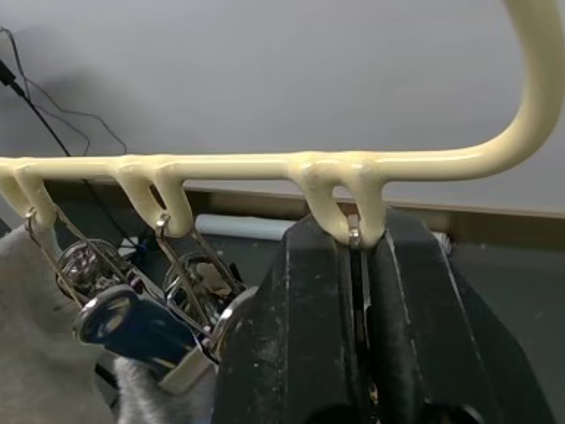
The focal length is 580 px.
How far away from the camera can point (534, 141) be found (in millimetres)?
74

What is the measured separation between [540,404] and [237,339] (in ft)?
0.113

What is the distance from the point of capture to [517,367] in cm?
6.5

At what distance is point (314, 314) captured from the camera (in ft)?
0.225

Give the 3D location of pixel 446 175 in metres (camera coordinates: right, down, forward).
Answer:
(0.024, -0.005, 0.083)

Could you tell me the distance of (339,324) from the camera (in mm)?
67

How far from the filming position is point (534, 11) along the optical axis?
65mm

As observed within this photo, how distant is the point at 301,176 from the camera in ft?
0.288

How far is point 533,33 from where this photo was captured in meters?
0.066

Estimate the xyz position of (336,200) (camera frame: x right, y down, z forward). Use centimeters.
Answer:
(0.8, -0.2, 8.7)

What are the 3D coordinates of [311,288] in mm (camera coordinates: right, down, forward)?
(4, 9, 73)

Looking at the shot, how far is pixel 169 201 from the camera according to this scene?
0.331 feet

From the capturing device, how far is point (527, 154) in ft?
0.249
